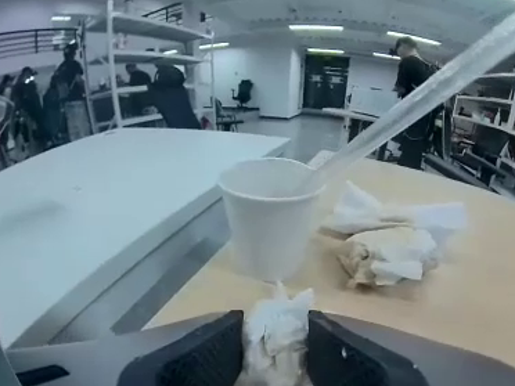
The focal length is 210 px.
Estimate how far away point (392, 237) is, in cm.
15.0
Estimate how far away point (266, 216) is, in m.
0.117
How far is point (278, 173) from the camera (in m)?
0.163
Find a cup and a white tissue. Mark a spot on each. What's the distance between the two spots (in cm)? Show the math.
Cup: at (272, 226), depth ≈ 12.1 cm
White tissue: at (272, 382), depth ≈ 8.9 cm
Gap in the image plane ≈ 7.8 cm
Depth gap = 12.1 - 8.9 = 3.2 cm
Total distance = √(gap in the image plane² + depth gap²) = √(7.8² + 3.2²) = 8.4 cm
